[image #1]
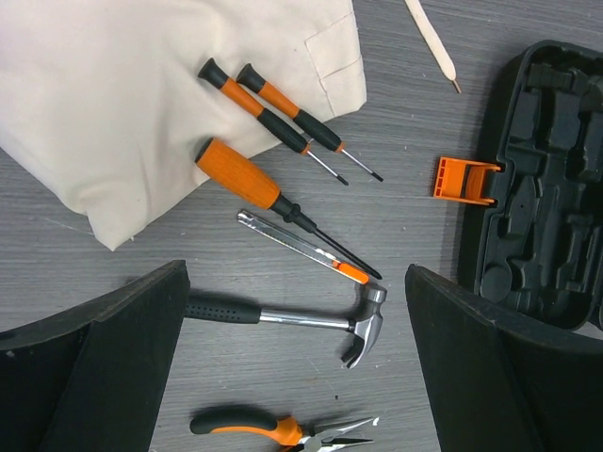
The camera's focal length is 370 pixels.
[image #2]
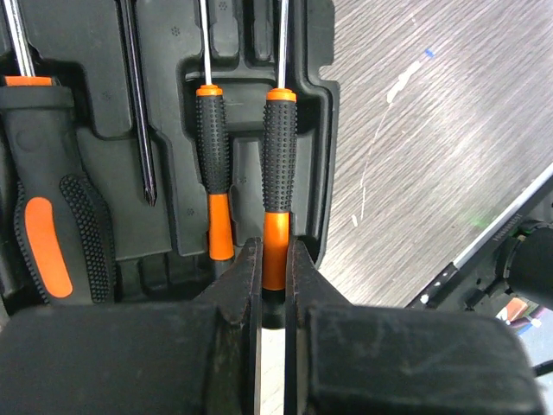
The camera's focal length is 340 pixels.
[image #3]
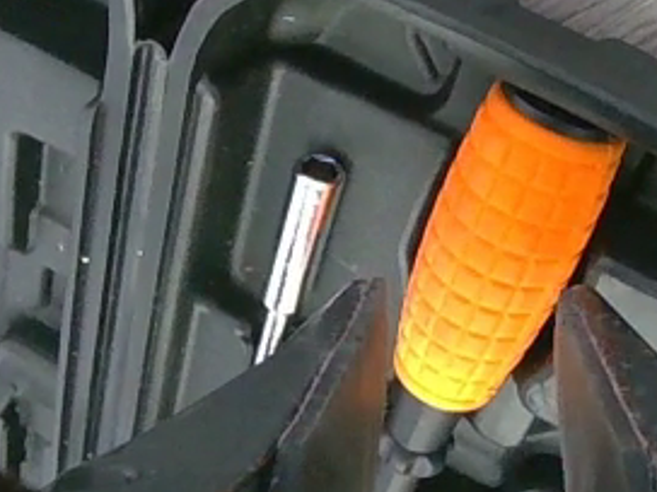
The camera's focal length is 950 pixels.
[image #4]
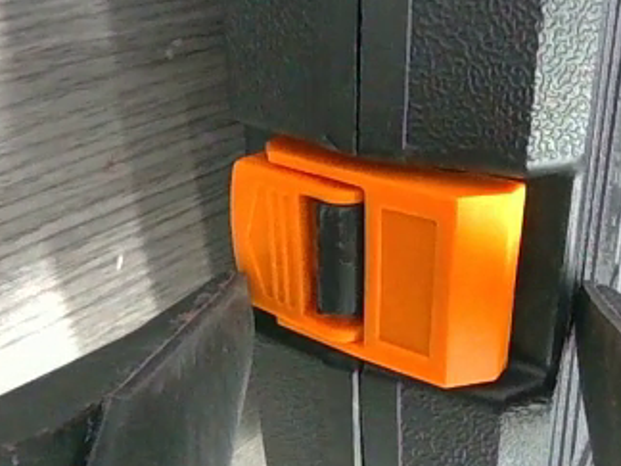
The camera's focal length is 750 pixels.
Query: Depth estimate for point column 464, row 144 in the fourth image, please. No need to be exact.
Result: About 118mm.
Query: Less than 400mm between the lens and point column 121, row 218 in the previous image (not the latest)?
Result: Yes
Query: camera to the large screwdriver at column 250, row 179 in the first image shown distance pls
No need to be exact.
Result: Around 267mm.
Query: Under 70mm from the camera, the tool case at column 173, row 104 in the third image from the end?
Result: No
